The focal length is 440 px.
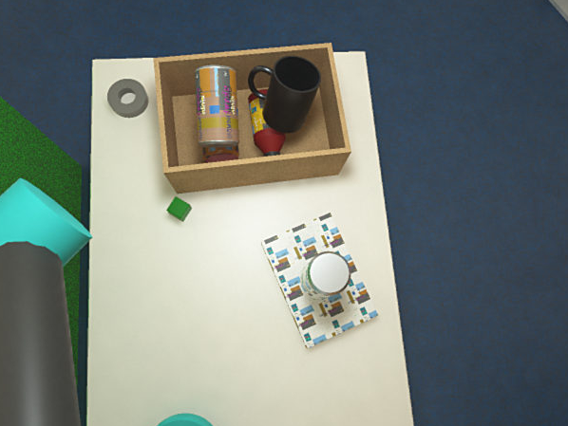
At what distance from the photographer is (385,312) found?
30.74 inches

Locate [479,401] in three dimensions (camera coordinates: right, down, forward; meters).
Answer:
(0.597, 0.578, 1.340)

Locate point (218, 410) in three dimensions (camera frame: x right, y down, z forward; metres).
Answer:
(-0.107, 0.325, 0.729)

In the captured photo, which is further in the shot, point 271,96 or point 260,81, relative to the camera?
point 260,81

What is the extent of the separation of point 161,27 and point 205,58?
96.2cm

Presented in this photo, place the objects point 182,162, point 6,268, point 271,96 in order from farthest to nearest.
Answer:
point 182,162 > point 271,96 > point 6,268

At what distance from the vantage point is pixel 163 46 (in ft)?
5.095

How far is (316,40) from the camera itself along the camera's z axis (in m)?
1.594

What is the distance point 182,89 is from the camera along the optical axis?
829 millimetres

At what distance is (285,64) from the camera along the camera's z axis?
2.384ft

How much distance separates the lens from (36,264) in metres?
0.432

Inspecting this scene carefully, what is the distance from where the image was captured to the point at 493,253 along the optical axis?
1450 millimetres

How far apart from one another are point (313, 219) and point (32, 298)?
0.488 m

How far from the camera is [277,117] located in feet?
2.421

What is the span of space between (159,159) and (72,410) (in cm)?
53.3

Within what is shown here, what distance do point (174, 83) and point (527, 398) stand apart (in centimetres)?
136.1

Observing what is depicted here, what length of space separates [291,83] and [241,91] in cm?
13.2

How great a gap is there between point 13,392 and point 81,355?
3.540 feet

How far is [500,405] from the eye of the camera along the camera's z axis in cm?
134.1

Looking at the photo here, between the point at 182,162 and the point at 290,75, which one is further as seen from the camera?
the point at 182,162

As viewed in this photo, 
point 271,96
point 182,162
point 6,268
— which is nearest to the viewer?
point 6,268

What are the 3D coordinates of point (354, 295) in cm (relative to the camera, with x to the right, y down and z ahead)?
(12.4, 14.4, 77.0)

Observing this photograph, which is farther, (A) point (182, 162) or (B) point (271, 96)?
(A) point (182, 162)
